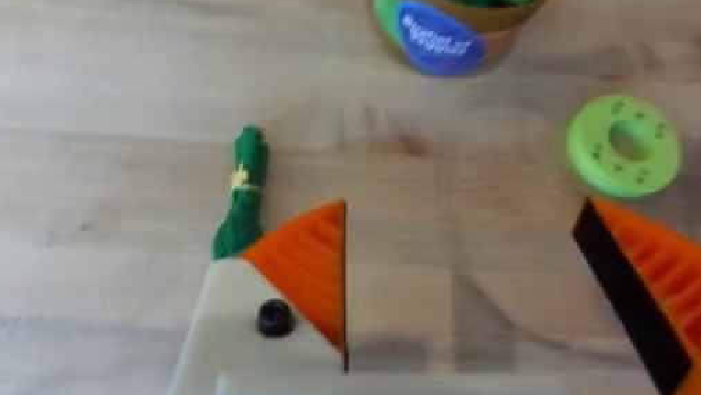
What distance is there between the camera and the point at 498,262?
383mm

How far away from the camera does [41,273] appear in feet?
1.11

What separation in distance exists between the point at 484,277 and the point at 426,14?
195 mm

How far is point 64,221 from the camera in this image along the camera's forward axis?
1.157 feet

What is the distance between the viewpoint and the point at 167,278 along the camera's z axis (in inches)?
13.74

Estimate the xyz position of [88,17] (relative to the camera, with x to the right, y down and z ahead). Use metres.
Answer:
(-0.215, -0.148, 0.410)

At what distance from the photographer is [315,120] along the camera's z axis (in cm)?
40.4

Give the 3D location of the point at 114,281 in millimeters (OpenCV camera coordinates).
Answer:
(-162, 58, 344)

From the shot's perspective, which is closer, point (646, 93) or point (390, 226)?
point (390, 226)

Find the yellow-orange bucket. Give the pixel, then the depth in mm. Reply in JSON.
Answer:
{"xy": [461, 10], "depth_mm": 344}

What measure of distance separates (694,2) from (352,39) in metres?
0.35

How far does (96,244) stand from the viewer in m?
0.35

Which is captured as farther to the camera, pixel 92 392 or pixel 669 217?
pixel 669 217

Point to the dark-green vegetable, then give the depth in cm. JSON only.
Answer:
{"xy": [242, 192], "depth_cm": 35.5}

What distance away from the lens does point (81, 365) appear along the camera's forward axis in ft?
1.07

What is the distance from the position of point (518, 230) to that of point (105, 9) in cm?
38.0

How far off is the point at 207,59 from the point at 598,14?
14.27 inches

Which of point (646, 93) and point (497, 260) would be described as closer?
point (497, 260)

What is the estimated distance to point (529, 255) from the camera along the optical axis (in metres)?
0.39
